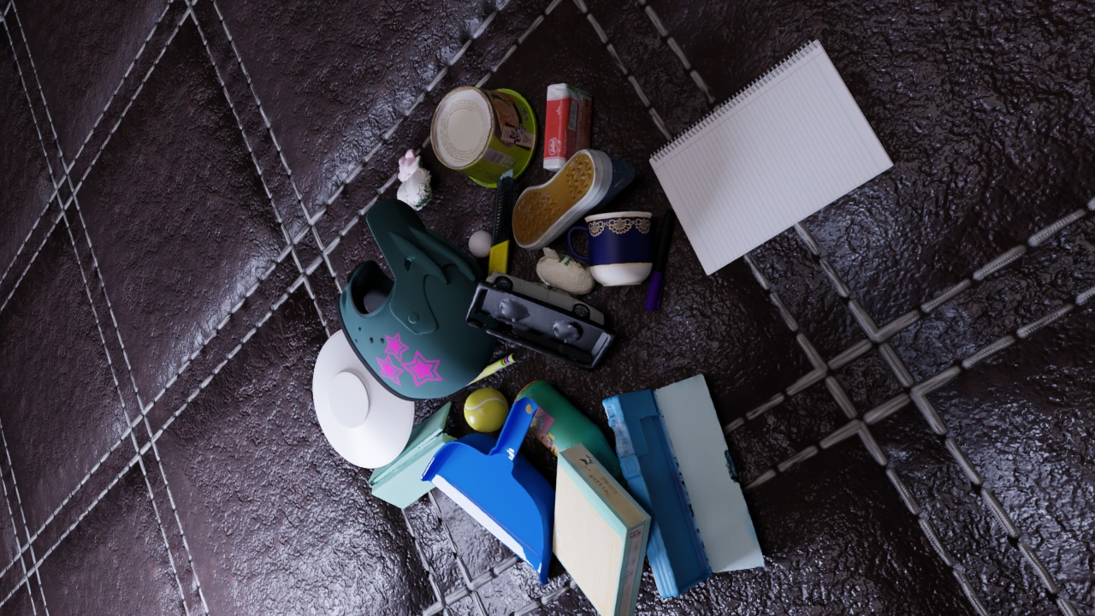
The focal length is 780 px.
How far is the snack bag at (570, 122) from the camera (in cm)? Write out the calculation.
Opposite edges: (561, 83), (556, 171)
True span: about 12.1 cm
Apparent span = sqrt((561 - 556)^2 + (171 - 83)^2) = 88 px
Distance from the camera = focal length * true span / apparent span = 780 * 12.1 / 88 = 107.2 cm
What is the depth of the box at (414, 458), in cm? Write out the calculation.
Opposite edges: (451, 403), (369, 485)
True span: about 18.5 cm
Apparent span = sqrt((451 - 369)^2 + (485 - 403)^2) = 116 px
Distance from the camera = focal length * true span / apparent span = 780 * 18.5 / 116 = 124.4 cm
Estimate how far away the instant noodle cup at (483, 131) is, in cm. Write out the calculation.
Opposite edges: (430, 135), (537, 135)
True span: about 15.7 cm
Apparent span = 537 - 430 = 107 px
Distance from the camera = focal length * true span / apparent span = 780 * 15.7 / 107 = 114.4 cm
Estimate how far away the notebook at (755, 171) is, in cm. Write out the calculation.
Opposite edges: (674, 211), (855, 102)
True span: about 25.5 cm
Apparent span = sqrt((855 - 674)^2 + (211 - 102)^2) = 211 px
Distance from the camera = focal length * true span / apparent span = 780 * 25.5 / 211 = 94.3 cm
